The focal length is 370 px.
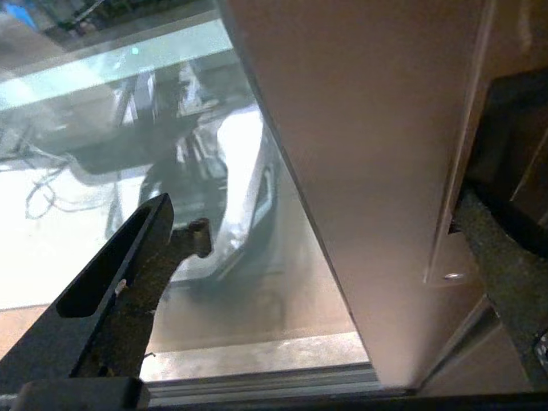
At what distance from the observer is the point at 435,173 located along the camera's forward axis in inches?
6.66

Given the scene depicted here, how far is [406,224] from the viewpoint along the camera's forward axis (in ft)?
0.674

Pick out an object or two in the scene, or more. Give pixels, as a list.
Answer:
- floor track (257, 388)
- recessed handle plate (455, 262)

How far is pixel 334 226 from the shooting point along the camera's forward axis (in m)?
0.198

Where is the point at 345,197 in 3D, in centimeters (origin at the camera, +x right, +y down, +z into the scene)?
(3.6, -0.4, 18.4)

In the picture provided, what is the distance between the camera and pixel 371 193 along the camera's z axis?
0.184 meters

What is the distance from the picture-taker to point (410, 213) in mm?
198

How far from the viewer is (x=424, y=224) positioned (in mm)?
204

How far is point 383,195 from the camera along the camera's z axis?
0.608 feet

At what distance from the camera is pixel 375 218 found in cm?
20.0
